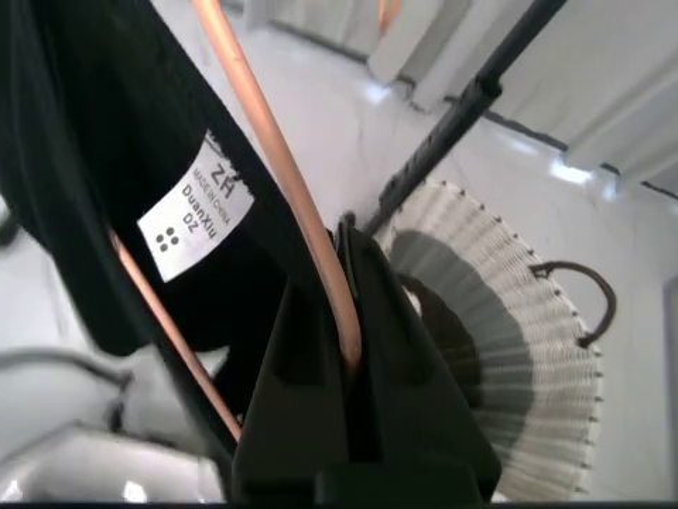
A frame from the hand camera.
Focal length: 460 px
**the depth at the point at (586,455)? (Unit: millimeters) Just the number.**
688

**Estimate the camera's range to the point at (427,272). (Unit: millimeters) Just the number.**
993

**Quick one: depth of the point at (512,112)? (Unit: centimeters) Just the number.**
141.2

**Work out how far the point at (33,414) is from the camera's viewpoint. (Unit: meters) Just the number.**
0.876

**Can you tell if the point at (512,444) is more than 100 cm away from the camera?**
Nope.

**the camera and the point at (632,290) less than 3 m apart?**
Yep.

